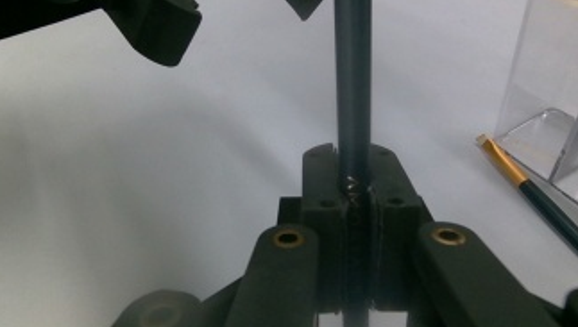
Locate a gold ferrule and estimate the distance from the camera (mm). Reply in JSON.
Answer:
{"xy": [505, 161], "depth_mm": 214}

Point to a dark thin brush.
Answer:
(349, 56)

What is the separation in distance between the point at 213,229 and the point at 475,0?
0.32 meters

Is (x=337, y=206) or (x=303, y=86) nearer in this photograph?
(x=337, y=206)

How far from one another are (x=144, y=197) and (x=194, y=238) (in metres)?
0.05

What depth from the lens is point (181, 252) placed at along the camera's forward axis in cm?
22.2

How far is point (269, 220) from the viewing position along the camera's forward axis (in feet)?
0.74

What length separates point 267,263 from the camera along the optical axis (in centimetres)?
6.5

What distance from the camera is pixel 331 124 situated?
0.27 meters

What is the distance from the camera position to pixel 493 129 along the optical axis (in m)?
0.24

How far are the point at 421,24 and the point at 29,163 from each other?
1.124 feet

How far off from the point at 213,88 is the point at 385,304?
0.28 metres

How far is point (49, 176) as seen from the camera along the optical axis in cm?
28.8

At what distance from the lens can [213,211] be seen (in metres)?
0.24

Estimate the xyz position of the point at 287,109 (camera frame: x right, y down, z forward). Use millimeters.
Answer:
(-1, -40, 293)

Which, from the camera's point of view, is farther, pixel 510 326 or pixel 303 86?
pixel 303 86

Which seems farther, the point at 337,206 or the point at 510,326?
the point at 337,206

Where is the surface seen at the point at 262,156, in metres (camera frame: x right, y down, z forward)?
(-0.018, -0.005, 0.264)

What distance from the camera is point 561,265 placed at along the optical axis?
0.577 ft
